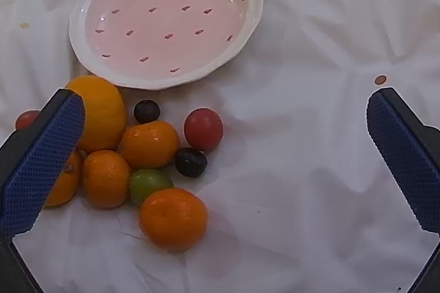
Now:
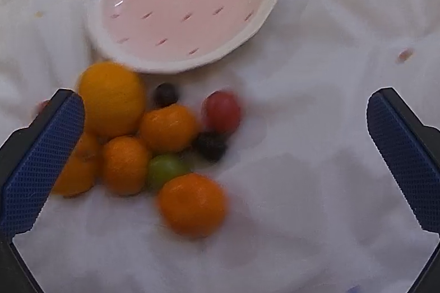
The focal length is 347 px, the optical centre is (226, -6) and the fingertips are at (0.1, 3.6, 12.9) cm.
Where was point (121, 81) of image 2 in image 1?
[106, 95]
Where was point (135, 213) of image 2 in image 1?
[116, 226]
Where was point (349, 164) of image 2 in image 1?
[328, 182]
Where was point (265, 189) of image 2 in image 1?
[245, 205]
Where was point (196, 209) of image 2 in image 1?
[178, 222]
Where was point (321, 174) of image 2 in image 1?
[300, 192]
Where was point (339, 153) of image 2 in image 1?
[318, 172]
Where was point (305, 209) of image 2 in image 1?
[284, 224]
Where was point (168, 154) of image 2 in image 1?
[150, 169]
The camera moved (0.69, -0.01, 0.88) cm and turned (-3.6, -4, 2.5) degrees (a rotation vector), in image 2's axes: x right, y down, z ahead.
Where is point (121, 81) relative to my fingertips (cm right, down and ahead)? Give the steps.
Match in image 1: (106, 95)
Lens distortion: too large to triangulate
Estimated depth ~ 25.1 cm
Right of the camera ~ -8.0 cm
Down from the camera ~ 6.7 cm
Offset = (right, down, depth) - fingertips = (-8.0, 6.7, 25.1) - (0.1, 3.6, 12.9) = (-8.1, 3.1, 12.2) cm
Between the fingers? no
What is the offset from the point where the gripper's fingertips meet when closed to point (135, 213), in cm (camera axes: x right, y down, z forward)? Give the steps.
Match in image 1: (116, 226)
Lens distortion: too large to triangulate
Estimated depth ~ 20.6 cm
Right of the camera ~ -6.5 cm
Down from the camera ~ 15.7 cm
Offset = (right, down, depth) - fingertips = (-6.5, 15.7, 20.6) - (0.1, 3.6, 12.9) = (-6.6, 12.1, 7.7) cm
Between the fingers? no
